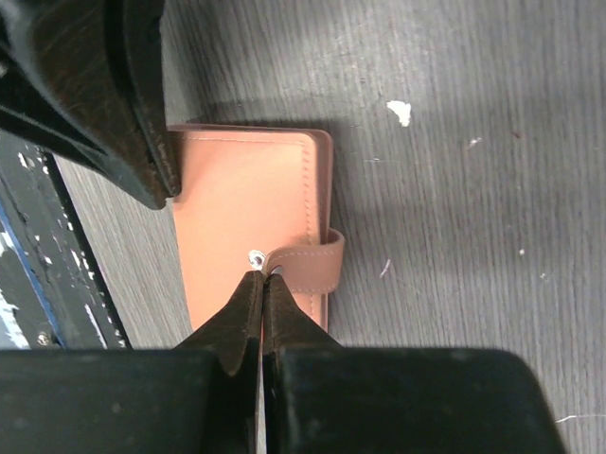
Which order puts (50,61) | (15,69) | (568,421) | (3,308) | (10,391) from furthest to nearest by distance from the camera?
1. (3,308)
2. (568,421)
3. (15,69)
4. (50,61)
5. (10,391)

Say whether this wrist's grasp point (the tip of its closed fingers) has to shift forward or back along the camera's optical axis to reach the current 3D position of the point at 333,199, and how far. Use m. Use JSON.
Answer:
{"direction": "forward", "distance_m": 0.025}

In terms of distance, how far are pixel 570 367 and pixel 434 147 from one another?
10.2cm

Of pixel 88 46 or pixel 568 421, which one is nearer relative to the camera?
pixel 88 46

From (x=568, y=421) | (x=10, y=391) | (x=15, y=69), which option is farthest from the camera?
(x=568, y=421)

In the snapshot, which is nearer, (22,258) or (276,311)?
(276,311)

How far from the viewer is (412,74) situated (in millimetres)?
145

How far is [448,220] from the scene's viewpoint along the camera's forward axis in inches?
6.32

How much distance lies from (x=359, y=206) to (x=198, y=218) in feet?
0.226

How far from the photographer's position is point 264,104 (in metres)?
0.168

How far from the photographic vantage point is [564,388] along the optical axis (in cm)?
17.0

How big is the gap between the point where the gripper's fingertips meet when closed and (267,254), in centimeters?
1.1

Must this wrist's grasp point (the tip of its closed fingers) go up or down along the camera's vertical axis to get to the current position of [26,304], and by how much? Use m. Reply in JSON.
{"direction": "down", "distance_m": 0.037}

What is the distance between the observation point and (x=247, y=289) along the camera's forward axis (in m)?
0.120

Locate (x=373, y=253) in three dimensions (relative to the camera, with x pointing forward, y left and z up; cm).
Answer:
(17.7, -3.0, -1.2)

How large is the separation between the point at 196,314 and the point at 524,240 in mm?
146

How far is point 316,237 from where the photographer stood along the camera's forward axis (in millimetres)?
155

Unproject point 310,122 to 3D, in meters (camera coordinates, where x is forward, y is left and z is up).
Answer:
(0.164, -0.003, 0.042)

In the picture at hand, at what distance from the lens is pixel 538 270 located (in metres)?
0.156

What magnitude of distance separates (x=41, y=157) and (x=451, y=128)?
218 mm

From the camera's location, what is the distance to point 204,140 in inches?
6.20

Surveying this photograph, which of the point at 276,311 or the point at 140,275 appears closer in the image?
the point at 276,311

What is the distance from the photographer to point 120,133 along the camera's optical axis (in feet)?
0.413

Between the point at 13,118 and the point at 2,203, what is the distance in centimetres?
14.9

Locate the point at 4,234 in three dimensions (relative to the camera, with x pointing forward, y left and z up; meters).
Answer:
(0.261, 0.203, -0.005)

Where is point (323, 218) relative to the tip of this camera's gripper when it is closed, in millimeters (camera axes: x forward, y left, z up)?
(9, -23, 23)

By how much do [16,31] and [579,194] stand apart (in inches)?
6.46
